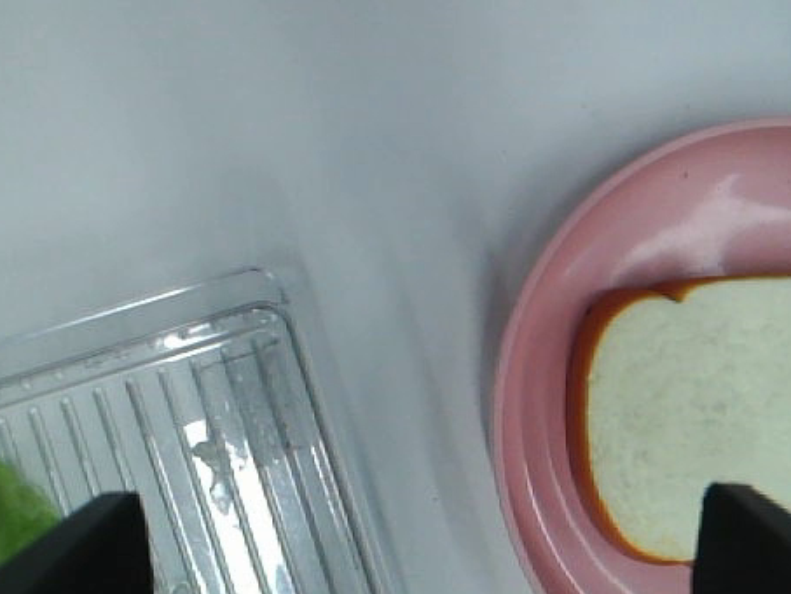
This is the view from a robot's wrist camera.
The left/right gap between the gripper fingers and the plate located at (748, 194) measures 12 cm right.
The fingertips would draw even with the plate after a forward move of 21 cm.
